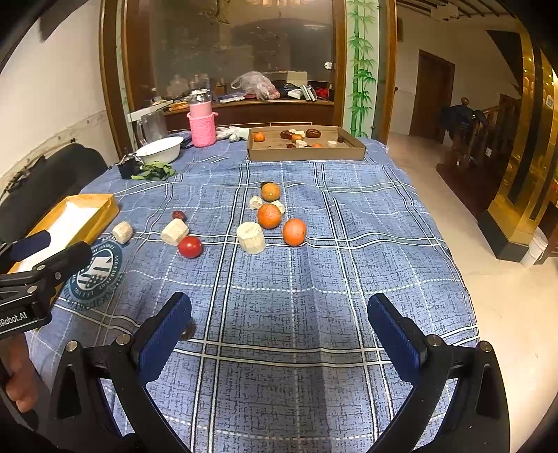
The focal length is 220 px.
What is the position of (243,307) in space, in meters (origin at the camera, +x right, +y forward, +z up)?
(-0.035, 0.215, -0.079)

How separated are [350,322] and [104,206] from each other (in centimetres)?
44.8

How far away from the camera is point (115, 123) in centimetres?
105.2

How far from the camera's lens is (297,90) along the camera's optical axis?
0.902 m

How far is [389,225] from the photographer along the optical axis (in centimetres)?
30.8

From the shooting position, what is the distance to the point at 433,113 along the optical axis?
114.06 inches

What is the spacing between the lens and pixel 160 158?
49.1 centimetres

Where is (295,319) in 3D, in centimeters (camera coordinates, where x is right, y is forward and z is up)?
(1.8, 20.5, -8.8)

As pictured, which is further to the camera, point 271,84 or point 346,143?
point 271,84

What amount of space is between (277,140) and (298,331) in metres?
0.566

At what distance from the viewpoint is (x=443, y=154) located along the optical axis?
2.771 m

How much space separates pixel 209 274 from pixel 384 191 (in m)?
0.339

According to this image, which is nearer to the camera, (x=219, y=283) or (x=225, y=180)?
(x=219, y=283)

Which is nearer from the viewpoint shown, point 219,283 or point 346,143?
point 219,283

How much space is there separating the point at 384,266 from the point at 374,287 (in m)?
0.034

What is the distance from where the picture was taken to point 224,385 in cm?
15.0

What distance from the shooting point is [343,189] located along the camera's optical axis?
15.72 inches

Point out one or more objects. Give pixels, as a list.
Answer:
- dark fruit [188,330]
